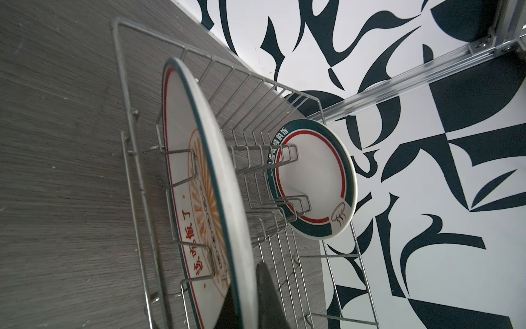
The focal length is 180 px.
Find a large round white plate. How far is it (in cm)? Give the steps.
Location: (320, 176)
Endpoints: (280, 129), (345, 227)
Apparent span = √((345 - 280)² + (227 - 129)²) = 118 px
Actual span ≈ 17.4 cm
Distance from the camera = focal length × actual span / apparent span = 180 × 17.4 / 118 = 26.5 cm
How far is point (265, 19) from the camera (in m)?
0.36
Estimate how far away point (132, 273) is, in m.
0.18
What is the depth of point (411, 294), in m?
0.40
